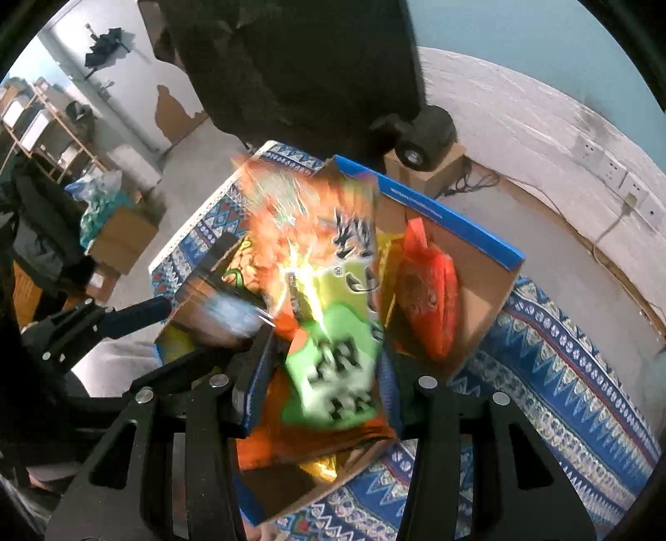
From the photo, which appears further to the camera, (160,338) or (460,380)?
(160,338)

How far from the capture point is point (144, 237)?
121.1cm

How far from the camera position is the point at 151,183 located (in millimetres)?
1557

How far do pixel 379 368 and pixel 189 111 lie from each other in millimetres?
2550

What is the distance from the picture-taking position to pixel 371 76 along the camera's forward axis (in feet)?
1.680

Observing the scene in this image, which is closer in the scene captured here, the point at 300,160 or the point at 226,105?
the point at 300,160

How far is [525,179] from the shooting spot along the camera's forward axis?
0.581m

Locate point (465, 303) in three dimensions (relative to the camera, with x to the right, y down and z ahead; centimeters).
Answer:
(16.0, 3.8, 25.5)

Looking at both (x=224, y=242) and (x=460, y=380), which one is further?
(x=224, y=242)

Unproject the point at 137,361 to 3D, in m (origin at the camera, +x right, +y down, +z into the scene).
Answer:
(-0.469, 0.232, 0.496)

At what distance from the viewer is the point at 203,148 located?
1.575 m

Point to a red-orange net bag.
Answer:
[429,292]

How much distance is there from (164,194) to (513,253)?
6.161ft

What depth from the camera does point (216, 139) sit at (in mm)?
1560

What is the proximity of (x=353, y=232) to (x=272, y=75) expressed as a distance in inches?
19.60

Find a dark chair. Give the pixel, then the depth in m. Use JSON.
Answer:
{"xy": [299, 62], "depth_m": 0.399}

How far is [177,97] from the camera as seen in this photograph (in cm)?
161.5

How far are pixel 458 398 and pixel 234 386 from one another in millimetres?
74

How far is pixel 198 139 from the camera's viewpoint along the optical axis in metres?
1.706
